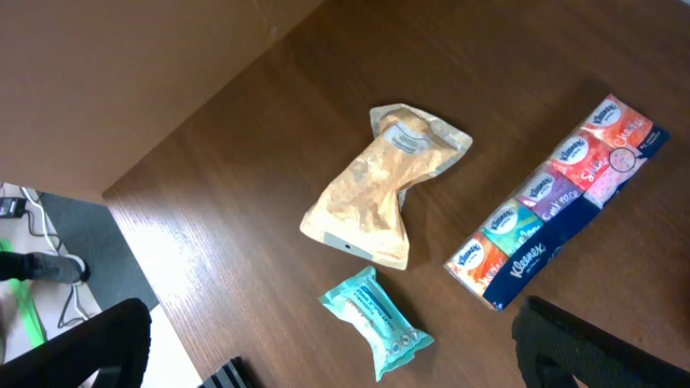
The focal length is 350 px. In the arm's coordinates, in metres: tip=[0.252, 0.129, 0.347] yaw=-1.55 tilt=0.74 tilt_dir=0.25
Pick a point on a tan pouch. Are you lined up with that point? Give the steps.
Tan pouch: pixel (350, 221)
Going straight down, the gripper lands at: (402, 295)
Error right in the image ~ -0.062 m
Error up in the image ~ 0.090 m
Image right, in the arm's axes = (cos(yaw), sin(yaw)) = (cos(-1.55), sin(-1.55)) = (0.021, -1.000)
Image up, in the arm's axes = (-sin(yaw), cos(yaw)) = (1.000, 0.021)
Move = error right * image right + error up * image up = -0.062 * (0.021, -1.000) + 0.090 * (1.000, 0.021) = (0.089, 0.064) m
Target = tip + move = (0.252, 0.129) + (0.089, 0.064) = (0.341, 0.193) m
Distance to move = sqrt(0.089**2 + 0.064**2) = 0.110 m
Lined up (within 0.02 m)? 0.110 >= 0.02, so no
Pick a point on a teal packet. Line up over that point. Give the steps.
Teal packet: pixel (356, 301)
Going straight down, the gripper lands at: (402, 295)
Error right in the image ~ -0.052 m
Error up in the image ~ -0.007 m
Image right, in the arm's axes = (cos(yaw), sin(yaw)) = (cos(-1.55), sin(-1.55)) = (0.021, -1.000)
Image up, in the arm's axes = (-sin(yaw), cos(yaw)) = (1.000, 0.021)
Move = error right * image right + error up * image up = -0.052 * (0.021, -1.000) + (-0.007) * (1.000, 0.021) = (-0.008, 0.052) m
Target = tip + move = (0.252, 0.129) + (-0.008, 0.052) = (0.244, 0.181) m
Distance to move = sqrt((-0.008)**2 + 0.052**2) = 0.053 m
Already lined up (within 0.02 m)? 0.053 >= 0.02, so no
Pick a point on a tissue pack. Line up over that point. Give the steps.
Tissue pack: pixel (571, 186)
Going straight down, the gripper lands at: (402, 295)
Error right in the image ~ 0.186 m
Error up in the image ~ 0.116 m
Image right, in the arm's axes = (cos(yaw), sin(yaw)) = (cos(-1.55), sin(-1.55)) = (0.021, -1.000)
Image up, in the arm's axes = (-sin(yaw), cos(yaw)) = (1.000, 0.021)
Move = error right * image right + error up * image up = 0.186 * (0.021, -1.000) + 0.116 * (1.000, 0.021) = (0.120, -0.184) m
Target = tip + move = (0.252, 0.129) + (0.120, -0.184) = (0.372, -0.055) m
Distance to move = sqrt(0.120**2 + (-0.184)**2) = 0.220 m
Already lined up (within 0.02 m)? 0.220 >= 0.02, so no
